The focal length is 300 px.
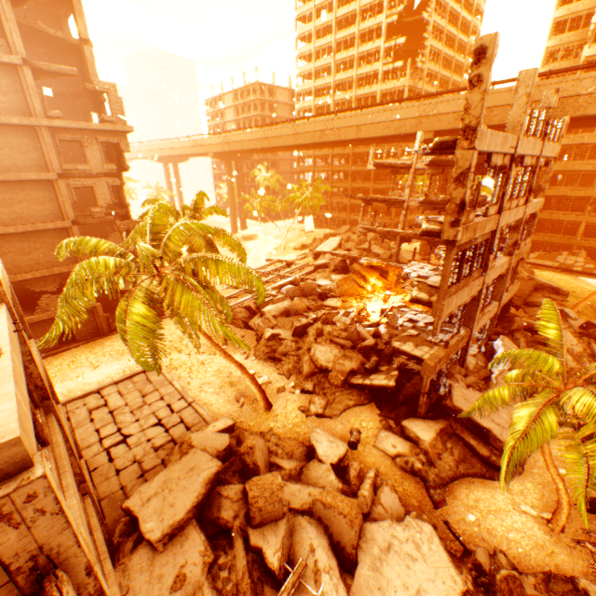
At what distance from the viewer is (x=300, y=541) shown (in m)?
8.94

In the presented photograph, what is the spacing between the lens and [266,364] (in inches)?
772

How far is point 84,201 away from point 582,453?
3816cm

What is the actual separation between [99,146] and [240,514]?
2452 centimetres

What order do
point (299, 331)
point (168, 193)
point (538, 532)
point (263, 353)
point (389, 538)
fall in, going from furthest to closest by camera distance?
point (168, 193), point (299, 331), point (263, 353), point (538, 532), point (389, 538)

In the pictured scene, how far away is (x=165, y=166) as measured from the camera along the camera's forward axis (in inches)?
3073

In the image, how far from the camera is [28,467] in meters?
3.20

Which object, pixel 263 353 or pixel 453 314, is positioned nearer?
pixel 453 314

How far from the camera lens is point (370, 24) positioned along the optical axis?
47375 millimetres

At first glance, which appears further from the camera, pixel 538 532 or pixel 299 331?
pixel 299 331

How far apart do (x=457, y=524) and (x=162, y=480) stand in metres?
11.3

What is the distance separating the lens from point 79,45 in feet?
74.5

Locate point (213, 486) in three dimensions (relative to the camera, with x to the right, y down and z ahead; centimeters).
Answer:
(-291, 651, 1028)

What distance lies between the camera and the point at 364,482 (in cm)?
1163

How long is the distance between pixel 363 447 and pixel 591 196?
147 feet

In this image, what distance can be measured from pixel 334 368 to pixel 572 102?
28748 mm

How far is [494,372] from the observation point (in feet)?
57.8

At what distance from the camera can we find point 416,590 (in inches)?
347

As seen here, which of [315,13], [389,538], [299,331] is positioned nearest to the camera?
[389,538]

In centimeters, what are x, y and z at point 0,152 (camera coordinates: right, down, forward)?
(-1803, -883, 1806)

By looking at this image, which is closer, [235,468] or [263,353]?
[235,468]

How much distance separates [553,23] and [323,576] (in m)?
61.8

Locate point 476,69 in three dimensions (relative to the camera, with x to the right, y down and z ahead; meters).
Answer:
(5.40, -6.93, 9.03)
